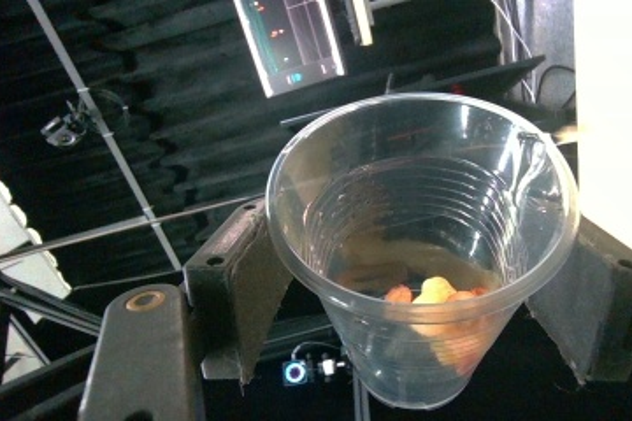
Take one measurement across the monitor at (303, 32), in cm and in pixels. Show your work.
Actual size ~ 37.3 cm
Edge pixels: (250, 49), (332, 24)
Size in pixels = sqrt((332 - 250)**2 + (49 - 24)**2) = 86 px
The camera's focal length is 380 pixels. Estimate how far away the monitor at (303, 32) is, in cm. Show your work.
Distance = focal length * actual size / size in pixels = 380 * 37.3 / 86 = 164.8 cm
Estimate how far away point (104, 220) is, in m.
2.327
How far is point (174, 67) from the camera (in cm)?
200.8
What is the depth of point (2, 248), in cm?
224.8
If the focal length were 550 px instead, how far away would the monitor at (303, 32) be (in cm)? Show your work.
Distance = focal length * actual size / size in pixels = 550 * 37.3 / 86 = 238.5 cm
